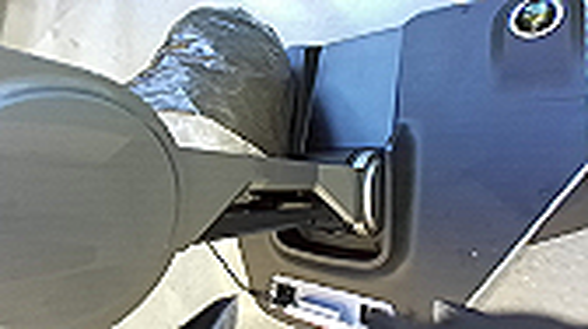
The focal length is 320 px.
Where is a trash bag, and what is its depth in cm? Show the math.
Position in the image: (215, 78)
Endpoints: (162, 47), (287, 94)
Size in the image = √((287 − 162)² + (94 − 47)²) = 134 px
Real size ≈ 18.7 cm
Depth = focal length × real size ÷ size in the image = 320 × 18.7 ÷ 134 = 44.7 cm
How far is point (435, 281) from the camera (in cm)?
41.8
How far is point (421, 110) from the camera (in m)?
0.46
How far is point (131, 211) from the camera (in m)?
0.16
